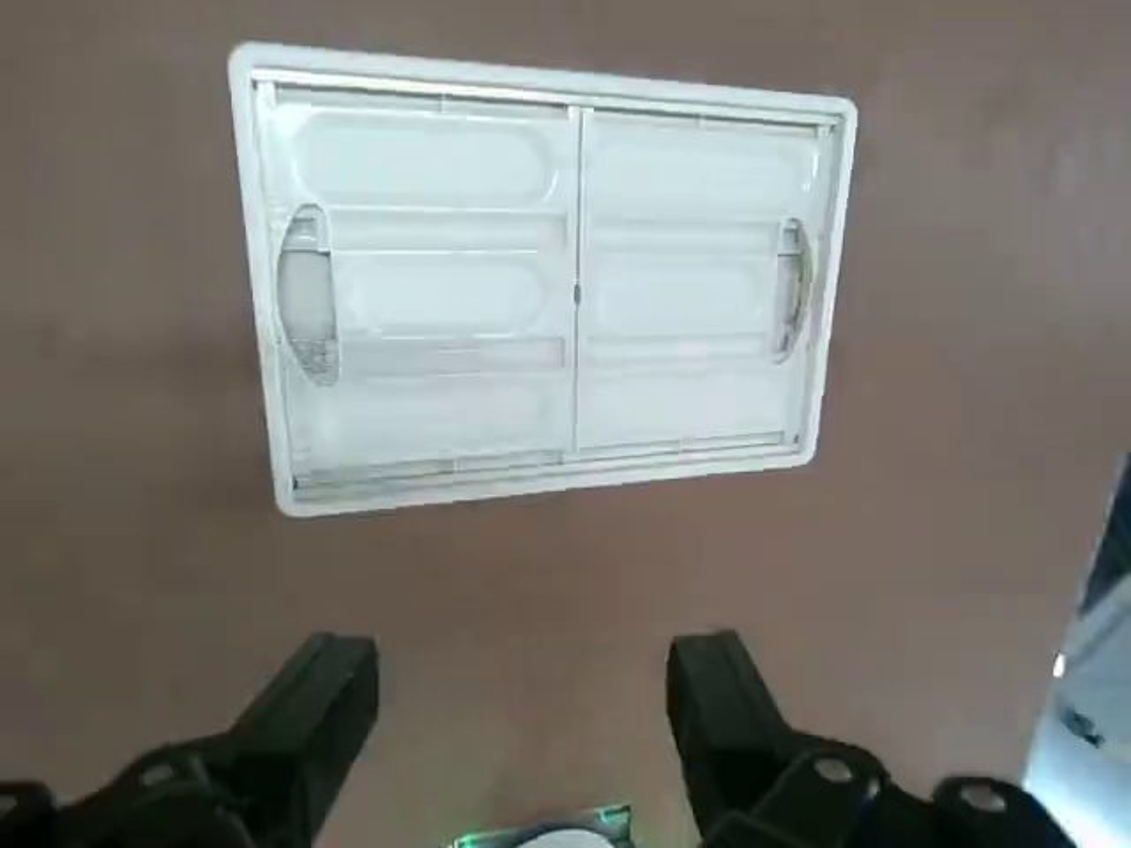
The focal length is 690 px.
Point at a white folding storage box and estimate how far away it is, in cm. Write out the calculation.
Pixel: (536, 281)
Opposite edges: (251, 277), (829, 329)
Size in the image = √((829 - 251)² + (329 - 277)²) = 580 px
Real size ≈ 41.4 cm
Distance = focal length · real size / size in the image = 690 · 41.4 / 580 = 49.3 cm
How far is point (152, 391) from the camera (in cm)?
43.3
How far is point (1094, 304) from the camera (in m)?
0.68
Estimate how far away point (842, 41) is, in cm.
51.7
